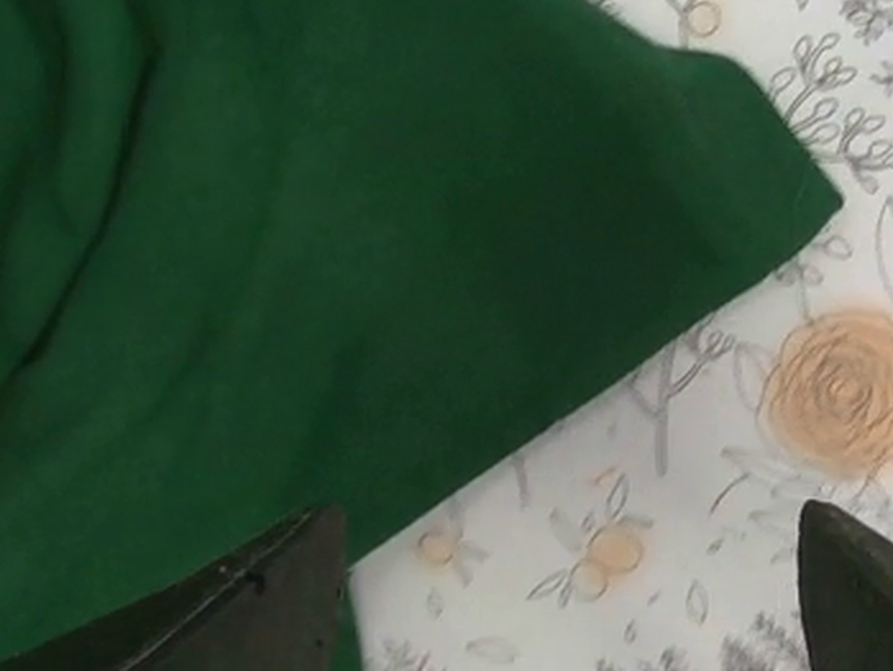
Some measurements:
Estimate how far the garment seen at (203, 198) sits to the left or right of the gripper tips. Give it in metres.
left: 0.08m
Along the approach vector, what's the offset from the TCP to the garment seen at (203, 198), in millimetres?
89mm
